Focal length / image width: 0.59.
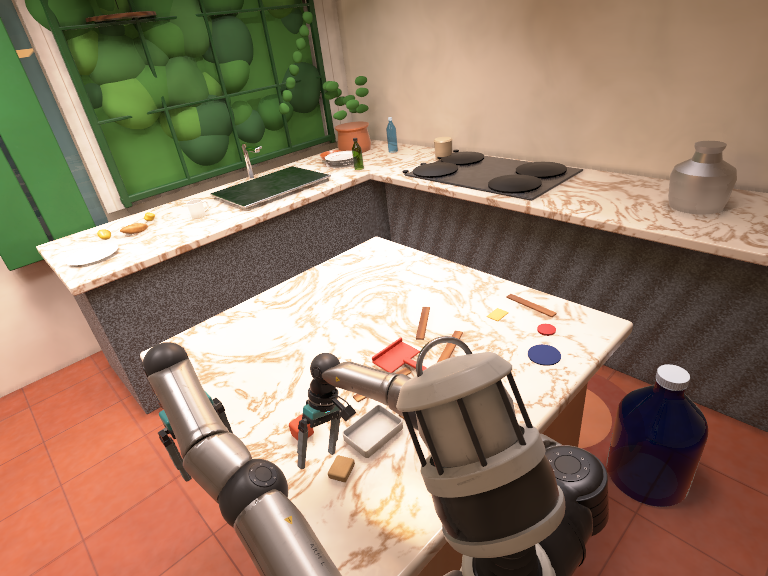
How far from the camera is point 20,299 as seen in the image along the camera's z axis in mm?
2915

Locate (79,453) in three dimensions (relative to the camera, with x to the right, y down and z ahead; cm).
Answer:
(-164.4, 89.4, 251.0)

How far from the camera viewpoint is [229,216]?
2801mm

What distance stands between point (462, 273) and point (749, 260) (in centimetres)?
111.2

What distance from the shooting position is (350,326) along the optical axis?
1.716 m

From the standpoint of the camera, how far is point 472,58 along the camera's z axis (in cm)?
309.0

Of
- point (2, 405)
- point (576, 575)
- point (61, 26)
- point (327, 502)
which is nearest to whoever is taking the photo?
point (327, 502)

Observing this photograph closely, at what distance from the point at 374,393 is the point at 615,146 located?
2.421 m

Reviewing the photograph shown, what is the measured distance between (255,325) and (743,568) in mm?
1995

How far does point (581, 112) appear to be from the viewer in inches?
107.50

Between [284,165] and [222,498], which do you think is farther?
[284,165]

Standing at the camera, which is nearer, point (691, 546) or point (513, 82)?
point (691, 546)

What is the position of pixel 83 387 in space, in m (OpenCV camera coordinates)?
(-1.939, 0.642, 3.000)

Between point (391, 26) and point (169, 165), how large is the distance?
191.6 centimetres

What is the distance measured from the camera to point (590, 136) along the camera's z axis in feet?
9.028

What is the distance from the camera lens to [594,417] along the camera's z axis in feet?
7.653

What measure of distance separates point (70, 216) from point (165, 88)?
1.018 metres

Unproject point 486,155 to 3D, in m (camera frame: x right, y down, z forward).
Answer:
(0.732, -0.946, 3.317)

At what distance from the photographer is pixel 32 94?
254.7 centimetres

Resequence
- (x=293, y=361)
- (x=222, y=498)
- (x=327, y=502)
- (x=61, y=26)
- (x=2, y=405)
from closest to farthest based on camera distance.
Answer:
(x=222, y=498)
(x=327, y=502)
(x=293, y=361)
(x=61, y=26)
(x=2, y=405)

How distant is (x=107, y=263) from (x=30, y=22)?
142.1 centimetres

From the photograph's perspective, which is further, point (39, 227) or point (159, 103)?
point (159, 103)

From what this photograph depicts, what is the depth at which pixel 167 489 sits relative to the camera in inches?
88.43
